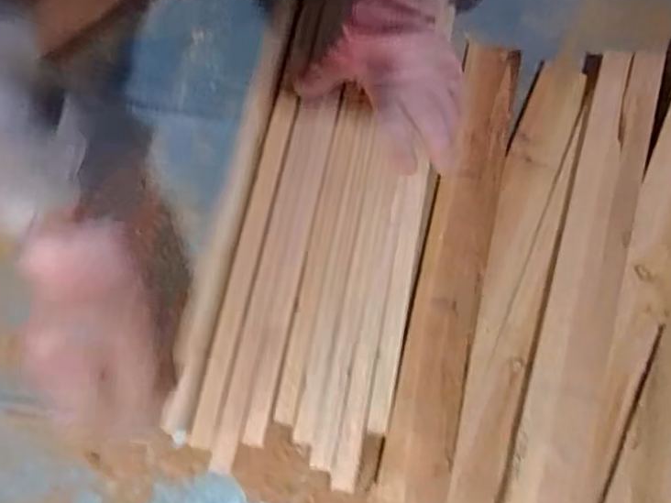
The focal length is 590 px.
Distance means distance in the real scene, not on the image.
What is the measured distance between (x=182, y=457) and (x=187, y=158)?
0.985ft

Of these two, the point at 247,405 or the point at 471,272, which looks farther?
the point at 471,272

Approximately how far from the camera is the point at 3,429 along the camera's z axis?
548mm

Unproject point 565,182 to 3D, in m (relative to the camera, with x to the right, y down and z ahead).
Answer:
(0.234, -0.070, 0.584)

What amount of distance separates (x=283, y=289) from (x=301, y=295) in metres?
0.016

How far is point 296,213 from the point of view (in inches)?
21.64

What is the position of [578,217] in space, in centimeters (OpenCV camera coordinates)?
(23.8, -3.3, 55.8)

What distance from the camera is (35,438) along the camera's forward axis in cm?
54.6

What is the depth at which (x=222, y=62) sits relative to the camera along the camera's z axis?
66.2cm

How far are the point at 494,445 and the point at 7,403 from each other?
1.452 feet

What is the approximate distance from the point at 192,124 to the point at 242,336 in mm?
258

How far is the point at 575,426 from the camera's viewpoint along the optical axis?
485mm

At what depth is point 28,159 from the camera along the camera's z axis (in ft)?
1.331

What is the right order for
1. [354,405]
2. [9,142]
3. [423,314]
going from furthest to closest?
[423,314], [354,405], [9,142]

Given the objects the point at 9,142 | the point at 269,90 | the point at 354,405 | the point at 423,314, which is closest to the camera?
the point at 9,142

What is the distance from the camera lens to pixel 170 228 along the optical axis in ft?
1.992

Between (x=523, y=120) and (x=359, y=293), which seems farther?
(x=523, y=120)

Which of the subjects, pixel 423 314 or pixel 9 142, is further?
pixel 423 314

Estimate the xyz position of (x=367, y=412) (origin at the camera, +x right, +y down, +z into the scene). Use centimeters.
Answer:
(2.7, 13.5, 48.9)

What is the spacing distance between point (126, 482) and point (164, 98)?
0.390 meters

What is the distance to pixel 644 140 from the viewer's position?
558mm

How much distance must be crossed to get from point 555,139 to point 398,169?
19.3cm

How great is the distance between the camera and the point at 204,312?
0.516 meters
